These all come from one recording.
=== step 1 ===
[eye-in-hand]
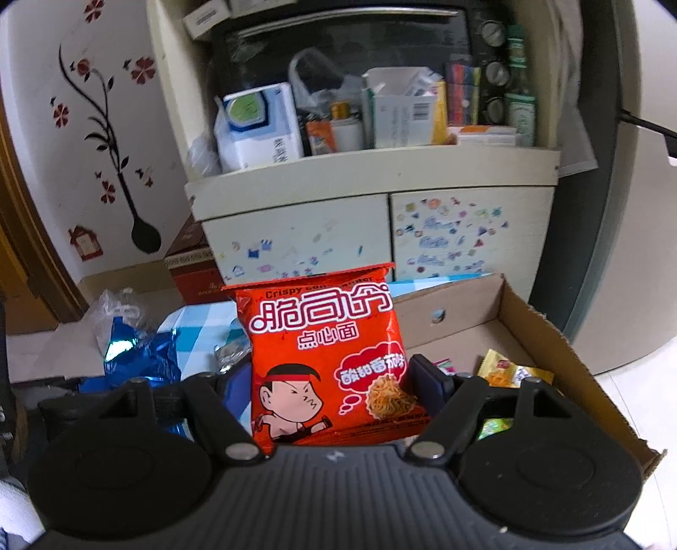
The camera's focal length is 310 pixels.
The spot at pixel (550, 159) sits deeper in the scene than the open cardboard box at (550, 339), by 73 mm.
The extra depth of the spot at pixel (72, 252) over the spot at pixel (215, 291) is 268 mm.
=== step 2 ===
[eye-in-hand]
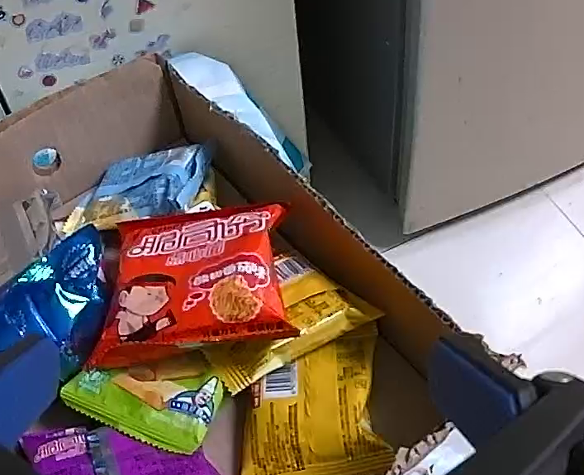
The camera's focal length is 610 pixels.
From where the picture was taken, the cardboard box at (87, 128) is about 363 mm away.
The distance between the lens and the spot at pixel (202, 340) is 251 mm.
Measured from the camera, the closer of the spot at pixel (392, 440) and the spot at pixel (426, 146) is the spot at pixel (392, 440).
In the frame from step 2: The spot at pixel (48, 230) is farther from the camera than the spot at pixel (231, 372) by 54 mm.
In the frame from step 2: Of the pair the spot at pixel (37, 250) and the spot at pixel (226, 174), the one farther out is the spot at pixel (226, 174).
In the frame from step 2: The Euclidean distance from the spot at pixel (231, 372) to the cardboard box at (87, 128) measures 190 mm.
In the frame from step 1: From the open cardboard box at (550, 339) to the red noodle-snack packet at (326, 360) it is 279 mm.
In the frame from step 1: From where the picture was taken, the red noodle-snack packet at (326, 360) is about 122 mm away.
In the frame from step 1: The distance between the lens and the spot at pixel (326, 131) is 363 mm.
